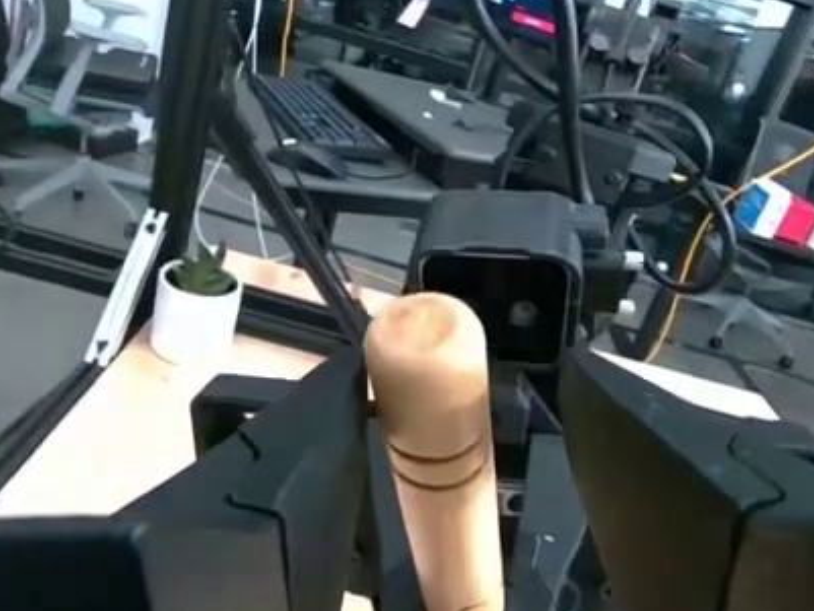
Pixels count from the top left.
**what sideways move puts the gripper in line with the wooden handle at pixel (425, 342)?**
left: 9 millimetres

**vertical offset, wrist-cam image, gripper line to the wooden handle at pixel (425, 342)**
up: 11 millimetres

